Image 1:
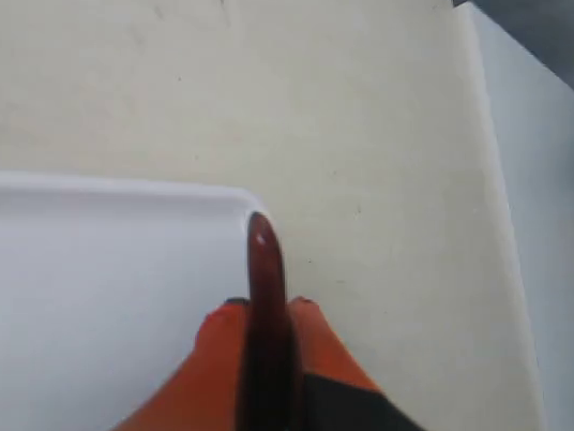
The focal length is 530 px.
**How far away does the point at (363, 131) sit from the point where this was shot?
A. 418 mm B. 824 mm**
A

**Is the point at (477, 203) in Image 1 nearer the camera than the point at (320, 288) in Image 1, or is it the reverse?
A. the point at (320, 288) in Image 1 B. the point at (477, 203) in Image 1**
A

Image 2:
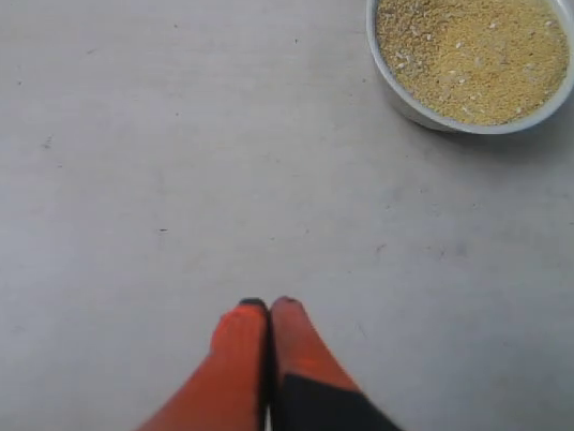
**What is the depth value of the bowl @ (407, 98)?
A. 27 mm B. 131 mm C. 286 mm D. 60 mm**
C

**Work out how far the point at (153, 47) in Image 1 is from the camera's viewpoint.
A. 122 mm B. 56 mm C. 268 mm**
C

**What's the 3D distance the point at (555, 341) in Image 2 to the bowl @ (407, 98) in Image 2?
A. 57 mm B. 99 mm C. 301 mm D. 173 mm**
D

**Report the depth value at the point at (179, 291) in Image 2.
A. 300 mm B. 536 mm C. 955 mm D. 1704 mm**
A

